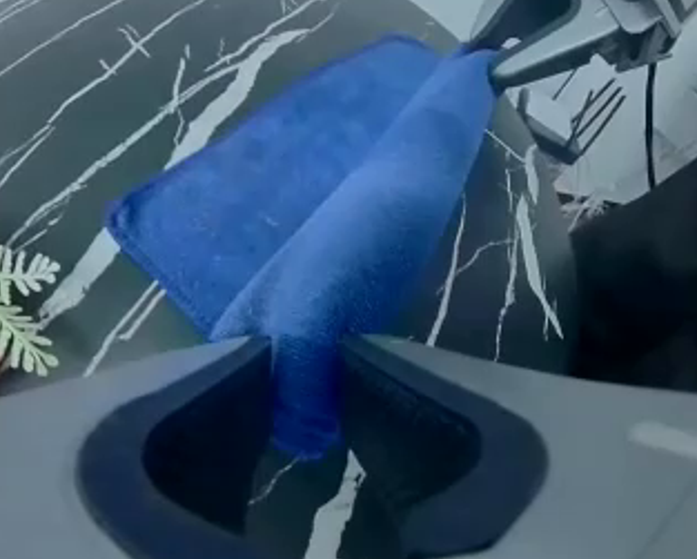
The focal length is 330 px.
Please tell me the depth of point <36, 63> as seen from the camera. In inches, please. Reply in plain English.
I'd estimate 5.8 in.
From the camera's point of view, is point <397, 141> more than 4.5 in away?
yes
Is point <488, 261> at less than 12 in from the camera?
yes
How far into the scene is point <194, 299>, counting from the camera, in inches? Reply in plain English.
5.6 in.
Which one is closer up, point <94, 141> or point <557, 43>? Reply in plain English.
point <94, 141>
